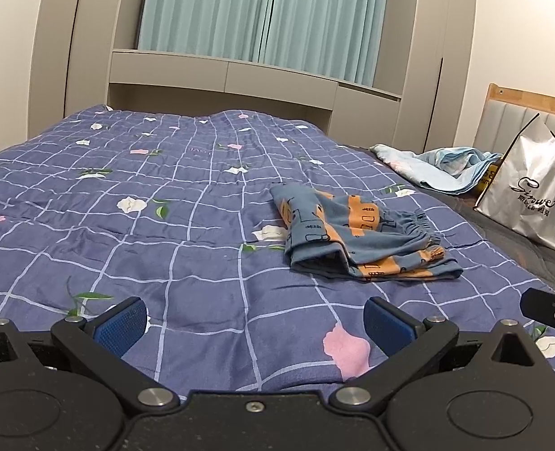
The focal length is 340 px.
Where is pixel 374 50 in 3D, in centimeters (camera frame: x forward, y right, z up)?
(230.5, 77.7, 135.8)

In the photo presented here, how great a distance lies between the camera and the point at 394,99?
2.08 m

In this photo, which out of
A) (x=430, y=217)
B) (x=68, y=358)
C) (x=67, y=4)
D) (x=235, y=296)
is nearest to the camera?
(x=68, y=358)

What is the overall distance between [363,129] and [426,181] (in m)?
1.14

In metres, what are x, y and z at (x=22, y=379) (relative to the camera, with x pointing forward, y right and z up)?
(0.052, -0.055, -0.034)

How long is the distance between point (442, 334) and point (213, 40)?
2454 millimetres

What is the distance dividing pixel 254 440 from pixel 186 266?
283 millimetres

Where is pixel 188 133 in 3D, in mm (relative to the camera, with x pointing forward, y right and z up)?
(1018, -281, 293)

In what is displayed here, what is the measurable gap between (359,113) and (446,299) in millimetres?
1924

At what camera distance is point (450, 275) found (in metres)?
0.35

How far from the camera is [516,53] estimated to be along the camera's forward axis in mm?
1533

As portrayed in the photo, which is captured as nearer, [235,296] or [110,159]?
[235,296]

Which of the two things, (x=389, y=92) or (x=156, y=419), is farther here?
(x=389, y=92)

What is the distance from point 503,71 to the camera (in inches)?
66.06

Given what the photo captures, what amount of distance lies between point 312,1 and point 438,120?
4.142ft

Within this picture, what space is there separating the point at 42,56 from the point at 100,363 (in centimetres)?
221.8

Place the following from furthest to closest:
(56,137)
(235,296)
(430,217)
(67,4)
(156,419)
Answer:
1. (67,4)
2. (56,137)
3. (430,217)
4. (235,296)
5. (156,419)

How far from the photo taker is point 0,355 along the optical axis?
6.7 centimetres

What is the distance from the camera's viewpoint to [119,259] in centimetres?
31.2

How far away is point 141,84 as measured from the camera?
172.4 centimetres

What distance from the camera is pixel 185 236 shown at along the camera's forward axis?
14.91 inches

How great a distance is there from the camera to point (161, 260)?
32.3 centimetres

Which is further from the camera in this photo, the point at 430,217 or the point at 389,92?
the point at 389,92
